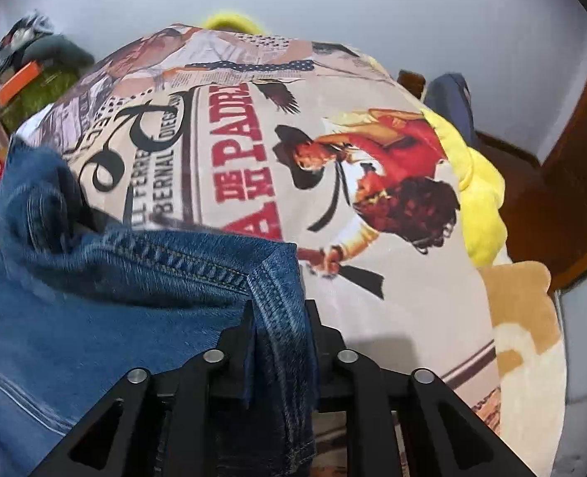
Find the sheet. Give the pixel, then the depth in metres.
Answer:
[362,169], 0.191 metres

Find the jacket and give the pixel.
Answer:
(93, 293)

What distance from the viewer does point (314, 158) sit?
7.45 inches

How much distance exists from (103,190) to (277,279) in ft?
0.453

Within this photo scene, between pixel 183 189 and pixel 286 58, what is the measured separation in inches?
13.83

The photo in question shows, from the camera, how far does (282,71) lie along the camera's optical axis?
1.079 ft

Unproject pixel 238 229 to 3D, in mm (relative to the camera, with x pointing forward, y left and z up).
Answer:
(151, 33, 5)

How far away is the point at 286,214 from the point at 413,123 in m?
0.190

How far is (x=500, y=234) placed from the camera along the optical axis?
0.613 ft

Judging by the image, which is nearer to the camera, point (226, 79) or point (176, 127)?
point (176, 127)

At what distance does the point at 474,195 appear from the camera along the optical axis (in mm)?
194

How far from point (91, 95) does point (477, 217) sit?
62.4 centimetres

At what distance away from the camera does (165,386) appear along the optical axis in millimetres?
62

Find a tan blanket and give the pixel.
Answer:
[524, 334]

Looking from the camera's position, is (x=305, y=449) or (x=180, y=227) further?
(x=180, y=227)

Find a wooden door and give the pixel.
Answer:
(578, 169)

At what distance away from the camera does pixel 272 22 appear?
852mm

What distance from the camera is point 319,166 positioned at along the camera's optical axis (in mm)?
187

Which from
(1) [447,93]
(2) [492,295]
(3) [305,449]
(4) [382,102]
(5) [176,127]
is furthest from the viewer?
(1) [447,93]

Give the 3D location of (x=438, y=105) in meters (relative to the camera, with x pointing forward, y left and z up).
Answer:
(0.938, -0.691, 0.625)

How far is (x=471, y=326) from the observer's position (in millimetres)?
129
